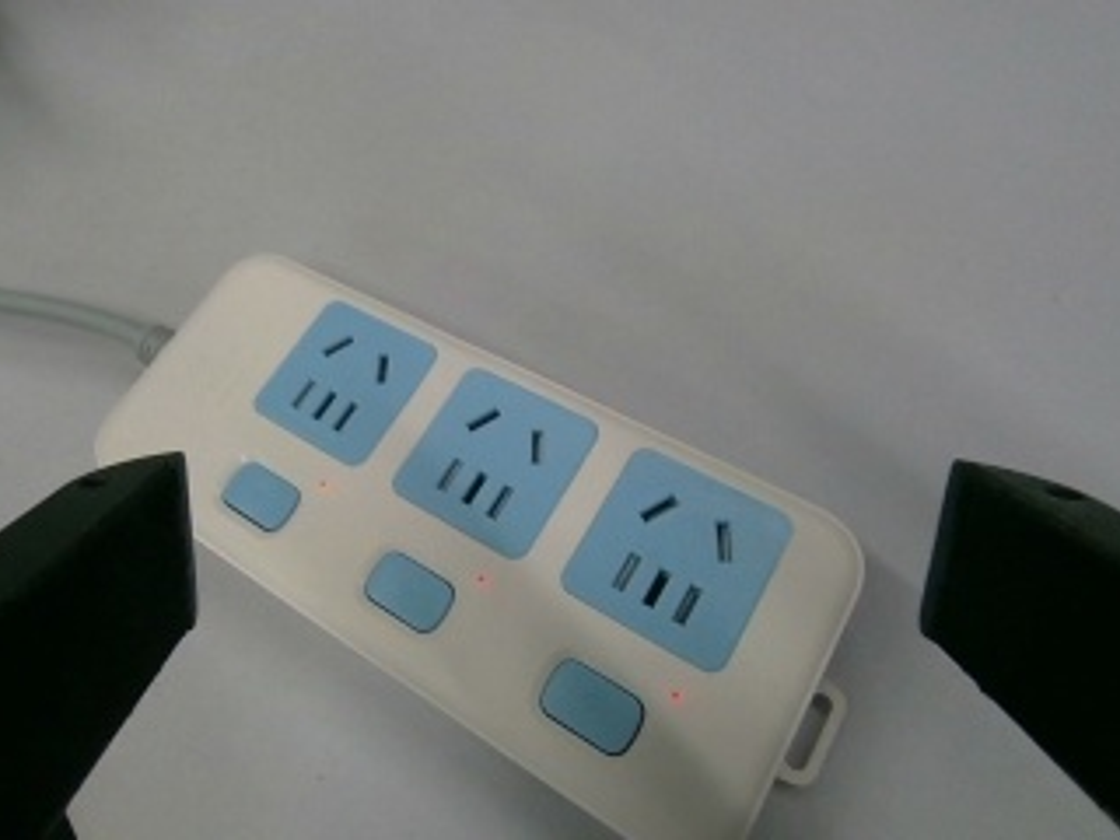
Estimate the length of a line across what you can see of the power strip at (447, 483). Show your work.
True span ≈ 16.3 cm
Opposite edges: (198, 311), (797, 725)
Apparent span = √((797 − 198)² + (725 − 311)²) = 728 px
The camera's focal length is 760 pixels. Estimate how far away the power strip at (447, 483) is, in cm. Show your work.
Depth = focal length × true span / apparent span = 760 × 16.3 / 728 = 17.0 cm
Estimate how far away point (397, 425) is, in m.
0.17
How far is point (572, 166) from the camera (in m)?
0.23
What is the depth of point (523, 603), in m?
0.15
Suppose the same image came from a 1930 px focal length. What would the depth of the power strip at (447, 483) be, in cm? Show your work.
Depth = focal length × true span / apparent span = 1930 × 16.3 / 728 = 43.2 cm
